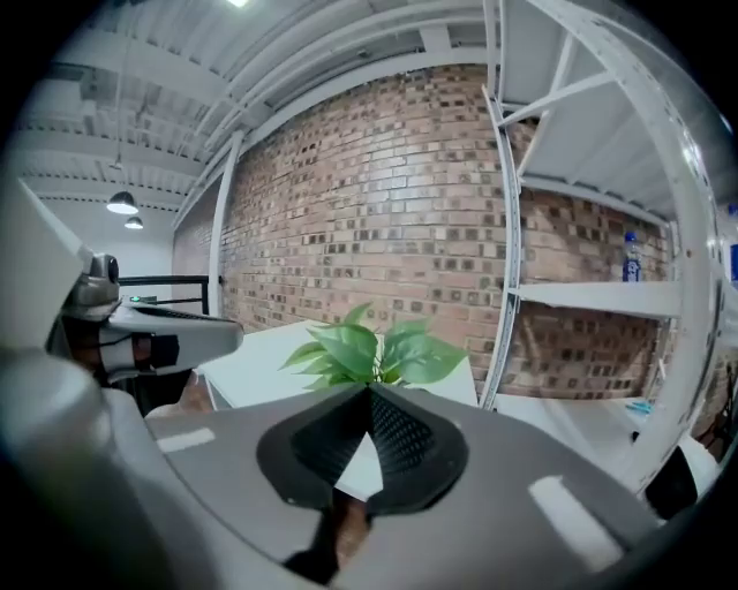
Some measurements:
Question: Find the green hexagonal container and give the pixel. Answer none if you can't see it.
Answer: none

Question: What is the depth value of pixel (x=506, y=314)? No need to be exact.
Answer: Maybe 51 cm.

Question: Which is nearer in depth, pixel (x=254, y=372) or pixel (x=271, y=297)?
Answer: That's pixel (x=254, y=372).

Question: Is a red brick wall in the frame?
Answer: Yes

